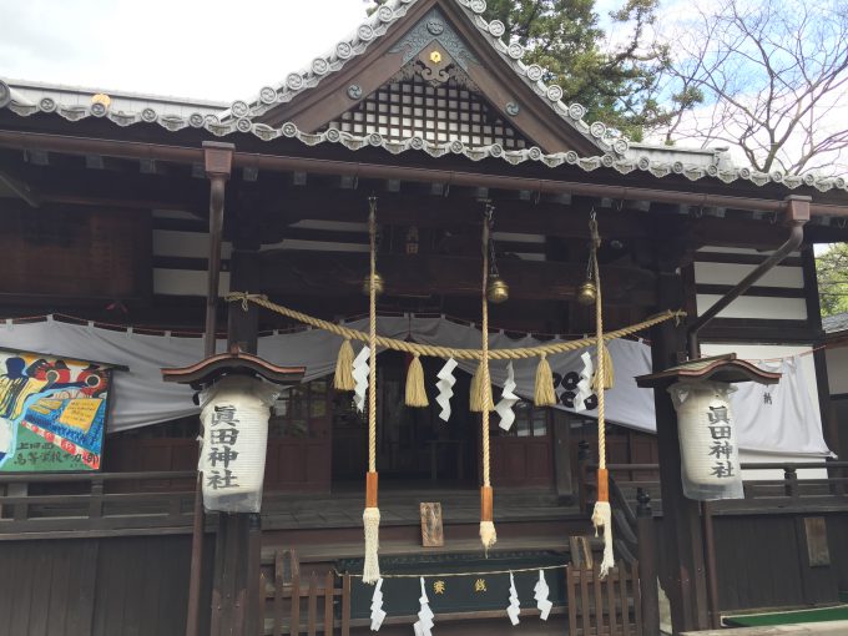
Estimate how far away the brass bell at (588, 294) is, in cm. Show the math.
Opposite edges: (587, 279), (587, 305)
Real span ≈ 25.7 cm
Span in the image = 305 - 279 = 26 px
Focal length ≈ 610 px
Distance from the camera = focal length × real span / span in the image = 610 × 25.7 / 26 = 603.0 cm
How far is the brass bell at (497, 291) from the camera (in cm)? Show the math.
Opposite edges: (497, 275), (497, 304)
Real span ≈ 26.5 cm
Span in the image = 304 - 275 = 29 px
Distance from the camera = focal length × real span / span in the image = 610 × 26.5 / 29 = 557.4 cm
